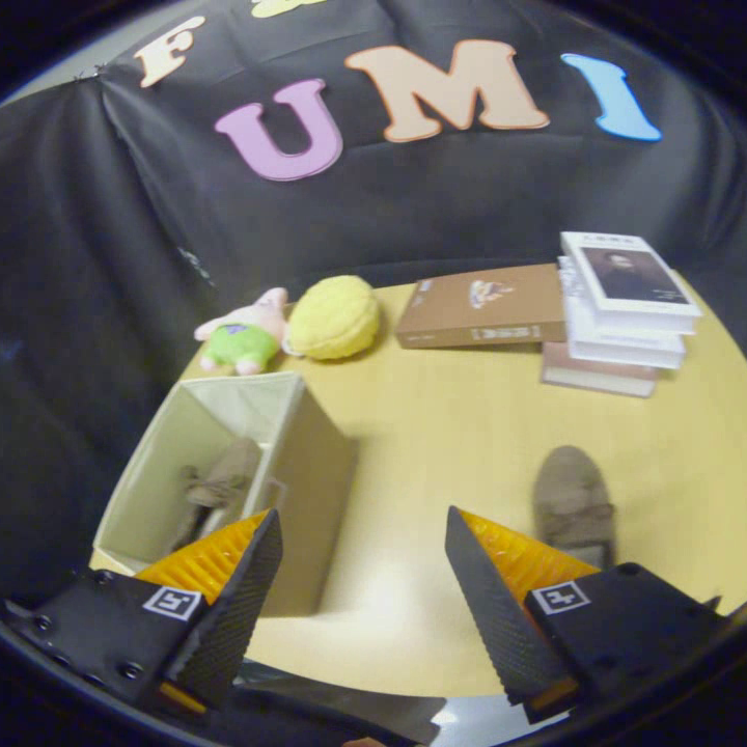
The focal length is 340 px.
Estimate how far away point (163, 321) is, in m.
0.879
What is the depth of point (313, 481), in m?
0.338
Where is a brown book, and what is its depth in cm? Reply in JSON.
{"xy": [491, 307], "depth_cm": 49.2}
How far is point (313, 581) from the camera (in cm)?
30.6
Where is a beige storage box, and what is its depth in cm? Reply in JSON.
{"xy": [260, 408], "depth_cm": 38.9}
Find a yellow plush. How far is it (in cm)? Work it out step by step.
Location: (334, 314)
Edge pixels: (289, 317), (379, 317)
Size in pixels = 379 − 289 = 90 px
True size ≈ 15.0 cm
Distance from the camera = focal length × true size / size in pixels = 340 × 15.0 / 90 = 56.7 cm
